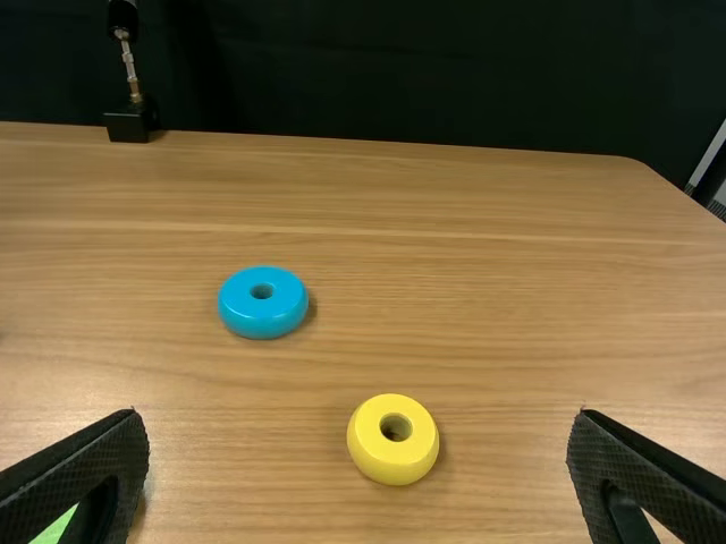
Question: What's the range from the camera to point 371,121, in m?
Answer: 0.692 meters

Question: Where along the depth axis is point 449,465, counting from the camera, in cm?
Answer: 23.9 centimeters

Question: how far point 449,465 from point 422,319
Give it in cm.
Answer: 11.5 centimeters

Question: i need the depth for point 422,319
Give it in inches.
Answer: 13.0 inches

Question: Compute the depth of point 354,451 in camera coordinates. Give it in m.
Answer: 0.225 meters

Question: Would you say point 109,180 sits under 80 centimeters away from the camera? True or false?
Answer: true

